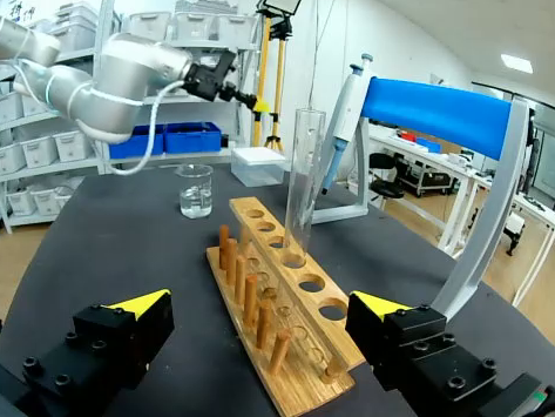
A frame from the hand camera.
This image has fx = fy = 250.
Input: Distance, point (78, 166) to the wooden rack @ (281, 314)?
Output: Approx. 1.908 m.
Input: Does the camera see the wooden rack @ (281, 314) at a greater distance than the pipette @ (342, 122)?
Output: No.
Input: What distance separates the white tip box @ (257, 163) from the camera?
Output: Approx. 0.561 m.
